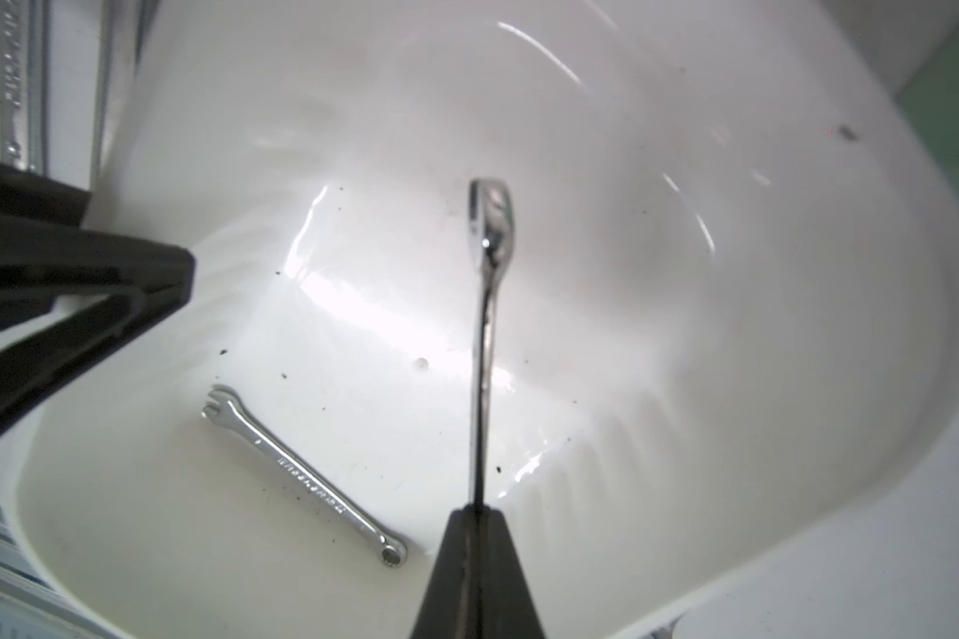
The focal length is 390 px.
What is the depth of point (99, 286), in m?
0.076
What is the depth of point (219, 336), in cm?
16.3
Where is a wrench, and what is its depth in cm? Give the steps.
Position in the image: (228, 413)
Edge pixels: (208, 395), (406, 558)
Size in pixels = √((406 - 208)² + (558 - 395)²) = 256 px
Physical size ≈ 12.0 cm
Depth = focal length · physical size / size in pixels = 390 · 12.0 / 256 = 18.3 cm
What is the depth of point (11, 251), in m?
0.061
